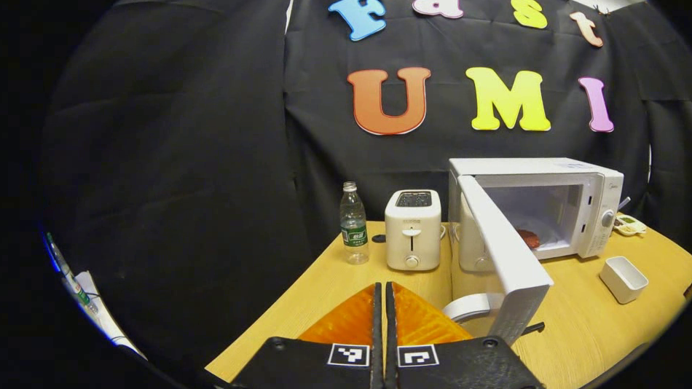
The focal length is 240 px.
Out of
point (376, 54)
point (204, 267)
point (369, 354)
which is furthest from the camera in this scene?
point (376, 54)

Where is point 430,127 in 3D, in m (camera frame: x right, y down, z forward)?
(0.290, -0.270, 0.746)

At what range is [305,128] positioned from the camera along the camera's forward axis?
820 mm

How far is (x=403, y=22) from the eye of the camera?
66.7cm

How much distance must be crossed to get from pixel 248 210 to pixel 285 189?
17.0cm

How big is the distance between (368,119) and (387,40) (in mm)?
383

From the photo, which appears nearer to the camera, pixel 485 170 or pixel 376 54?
pixel 485 170

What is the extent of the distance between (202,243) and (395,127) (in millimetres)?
783

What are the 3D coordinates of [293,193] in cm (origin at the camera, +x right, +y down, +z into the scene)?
(-20.1, -0.3, 86.5)

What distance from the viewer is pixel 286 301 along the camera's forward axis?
16.02 inches

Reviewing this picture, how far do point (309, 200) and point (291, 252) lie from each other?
244mm

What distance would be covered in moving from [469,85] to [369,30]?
474 mm

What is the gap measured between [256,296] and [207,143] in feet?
2.041

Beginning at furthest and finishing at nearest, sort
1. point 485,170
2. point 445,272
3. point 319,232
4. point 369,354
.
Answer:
1. point 319,232
2. point 445,272
3. point 485,170
4. point 369,354

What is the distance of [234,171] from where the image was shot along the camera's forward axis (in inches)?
26.80

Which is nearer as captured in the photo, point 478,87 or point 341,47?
point 478,87

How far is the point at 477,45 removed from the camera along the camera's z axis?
0.615 m

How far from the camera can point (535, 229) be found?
45.4 centimetres

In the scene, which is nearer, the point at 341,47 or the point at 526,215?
the point at 526,215

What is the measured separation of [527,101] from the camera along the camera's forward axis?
2.012ft

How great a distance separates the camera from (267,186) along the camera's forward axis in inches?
30.67

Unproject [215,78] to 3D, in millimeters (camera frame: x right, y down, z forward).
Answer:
(-431, -389, 557)

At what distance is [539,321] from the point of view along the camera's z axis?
225mm
